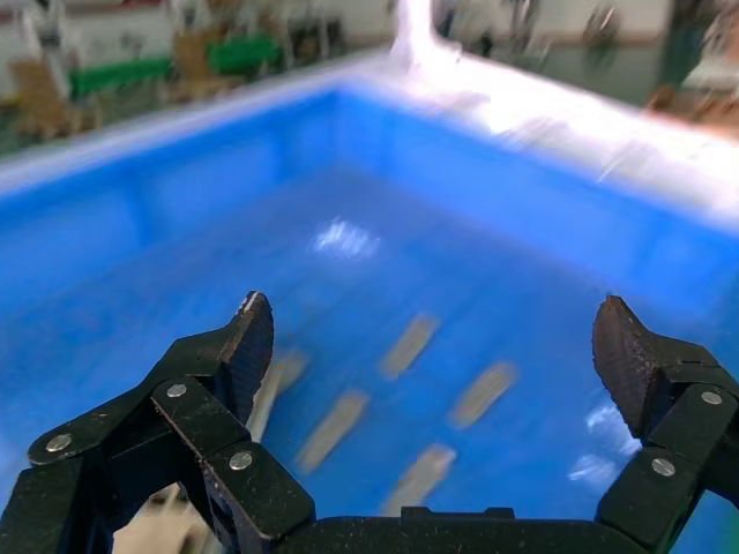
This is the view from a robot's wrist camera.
Estimate how far from the lens the spot at (658, 432) is.
1: 89 millimetres
2: 19 millimetres
3: 41 millimetres
4: 8 millimetres
Answer:
1
In this photo, does the spot at (506, 498) lie less than 100 millimetres from the point the shot was taken from?
1: Yes
2: No
Answer:
2
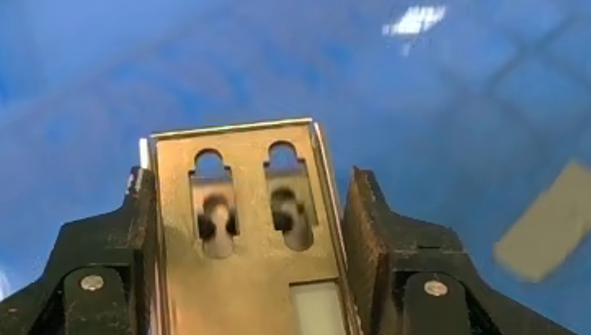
Estimate how far from the lens the spot at (586, 195) is.
1: 231 millimetres
2: 50 millimetres
3: 23 millimetres
4: 108 millimetres
Answer:
1
In this photo, does the spot at (20, 133) lie less than 470 millimetres from the point the shot was taken from?
1: No
2: Yes
Answer:
2
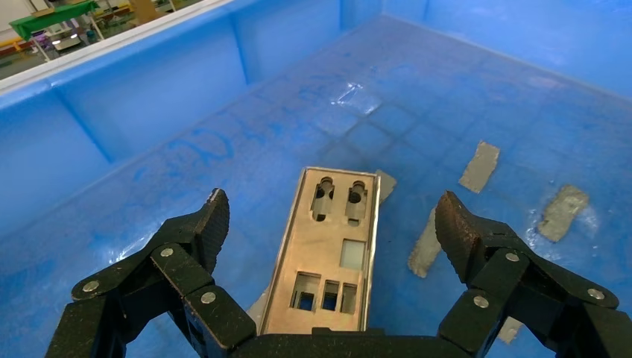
Estimate how far from the lens the spot at (610, 330) is.
1: 263 millimetres
2: 144 millimetres
3: 43 millimetres
4: 78 millimetres
Answer:
4
In this photo, does the spot at (410, 24) lie less than 200 millimetres from the point the shot was taken from?
1: Yes
2: No
Answer:
2
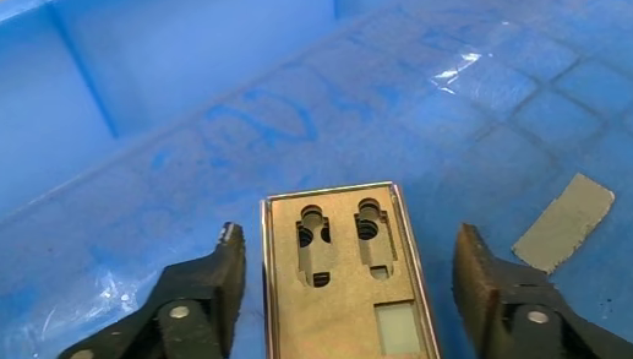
Estimate how far from the lens the spot at (15, 183) is.
1: 216 millimetres
2: 111 millimetres
Answer:
1
In this photo, does the spot at (81, 58) lie less than 470 millimetres from the point the shot was taken from?
1: No
2: Yes
Answer:
2
